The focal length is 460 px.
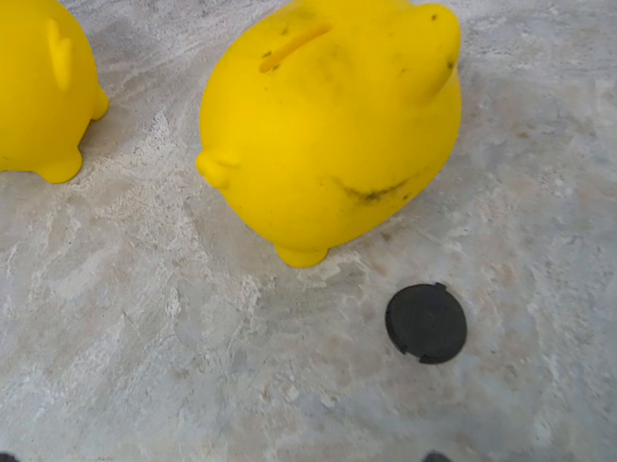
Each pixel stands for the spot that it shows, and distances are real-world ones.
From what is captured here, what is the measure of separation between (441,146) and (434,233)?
0.063 m

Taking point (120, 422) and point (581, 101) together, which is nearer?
point (120, 422)

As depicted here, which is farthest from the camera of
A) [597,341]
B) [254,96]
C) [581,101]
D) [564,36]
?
[564,36]

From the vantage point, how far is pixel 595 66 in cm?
29.8

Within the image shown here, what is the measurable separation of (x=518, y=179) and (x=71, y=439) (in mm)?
262

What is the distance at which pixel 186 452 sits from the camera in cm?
20.9

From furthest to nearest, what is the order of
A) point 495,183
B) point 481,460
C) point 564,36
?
point 564,36, point 495,183, point 481,460

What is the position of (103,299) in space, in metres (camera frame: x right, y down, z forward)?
(-0.115, 0.036, 0.239)

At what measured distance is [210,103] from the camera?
19.1cm

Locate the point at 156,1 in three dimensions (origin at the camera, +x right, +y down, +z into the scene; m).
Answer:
(-0.121, -0.170, 0.341)

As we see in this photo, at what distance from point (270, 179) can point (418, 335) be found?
104mm

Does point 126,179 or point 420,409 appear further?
point 126,179

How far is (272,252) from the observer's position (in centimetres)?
25.1

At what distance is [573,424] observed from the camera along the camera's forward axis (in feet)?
0.719

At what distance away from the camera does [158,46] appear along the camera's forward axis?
319 mm

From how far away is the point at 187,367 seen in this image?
0.225 metres

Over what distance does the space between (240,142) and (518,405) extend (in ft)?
0.528

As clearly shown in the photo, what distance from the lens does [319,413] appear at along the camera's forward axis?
218 mm

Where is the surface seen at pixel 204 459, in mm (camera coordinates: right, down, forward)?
(-50, 99, 208)

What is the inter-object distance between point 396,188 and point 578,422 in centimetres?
12.1

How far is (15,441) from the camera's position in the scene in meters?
0.208

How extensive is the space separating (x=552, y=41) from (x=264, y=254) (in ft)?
0.702
